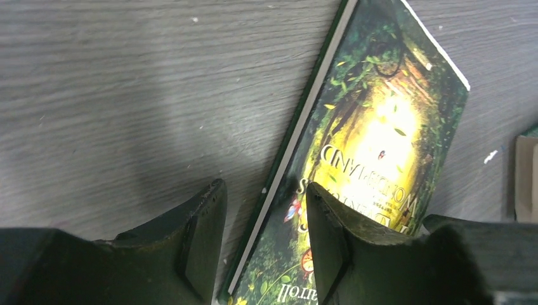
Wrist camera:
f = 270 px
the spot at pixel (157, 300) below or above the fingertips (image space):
below
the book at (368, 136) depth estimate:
18.1 cm
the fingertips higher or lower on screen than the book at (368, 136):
lower
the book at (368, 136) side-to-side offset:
right by 6.9 cm
